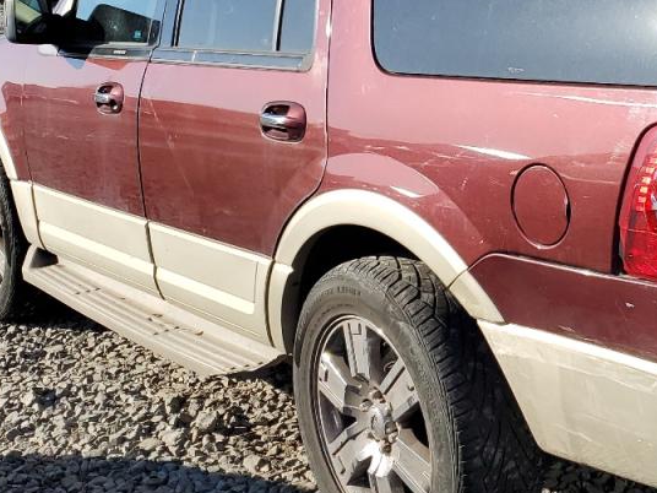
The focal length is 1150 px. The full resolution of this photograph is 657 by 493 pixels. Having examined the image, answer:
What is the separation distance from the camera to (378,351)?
3177 millimetres

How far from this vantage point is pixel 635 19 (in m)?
2.37

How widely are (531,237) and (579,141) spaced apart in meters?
0.26

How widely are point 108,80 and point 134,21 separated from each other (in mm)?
247

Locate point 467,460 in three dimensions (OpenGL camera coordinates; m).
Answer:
(0.35, -0.53, -2.85)

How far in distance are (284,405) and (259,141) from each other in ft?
4.42

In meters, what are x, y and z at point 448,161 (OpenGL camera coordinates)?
(0.29, 0.21, -2.80)

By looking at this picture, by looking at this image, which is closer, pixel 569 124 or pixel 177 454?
pixel 569 124

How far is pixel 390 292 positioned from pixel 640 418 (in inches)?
30.8

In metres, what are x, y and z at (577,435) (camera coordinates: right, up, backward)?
(0.58, -0.44, -2.64)

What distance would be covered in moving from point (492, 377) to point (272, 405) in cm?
176

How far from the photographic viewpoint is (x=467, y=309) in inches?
111

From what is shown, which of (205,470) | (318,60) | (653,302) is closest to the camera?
(653,302)

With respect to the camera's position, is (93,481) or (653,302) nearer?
(653,302)

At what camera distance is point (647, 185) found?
2.33 metres

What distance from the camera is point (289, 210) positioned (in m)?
3.39

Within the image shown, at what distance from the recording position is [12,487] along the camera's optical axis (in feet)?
13.3

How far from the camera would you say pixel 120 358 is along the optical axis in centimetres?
511

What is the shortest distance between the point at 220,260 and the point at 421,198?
110cm

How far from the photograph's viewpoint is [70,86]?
459 centimetres

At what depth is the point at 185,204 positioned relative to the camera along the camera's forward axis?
12.9 ft

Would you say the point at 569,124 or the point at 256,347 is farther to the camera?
the point at 256,347

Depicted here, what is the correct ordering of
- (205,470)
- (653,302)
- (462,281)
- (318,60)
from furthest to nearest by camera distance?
(205,470), (318,60), (462,281), (653,302)
